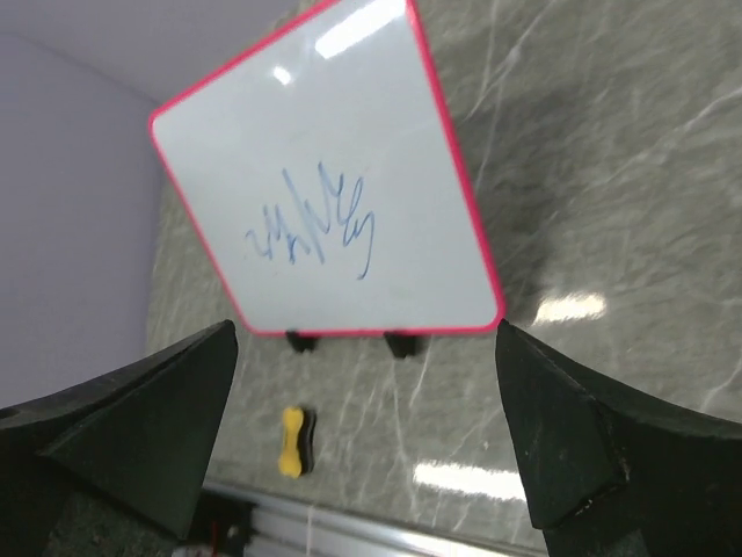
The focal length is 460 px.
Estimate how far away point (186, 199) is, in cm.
51.6
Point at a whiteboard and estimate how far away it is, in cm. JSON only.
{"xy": [336, 197], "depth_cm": 39.7}
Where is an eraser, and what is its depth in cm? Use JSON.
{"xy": [293, 441], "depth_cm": 50.8}
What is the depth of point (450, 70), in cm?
47.5
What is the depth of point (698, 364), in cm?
30.0
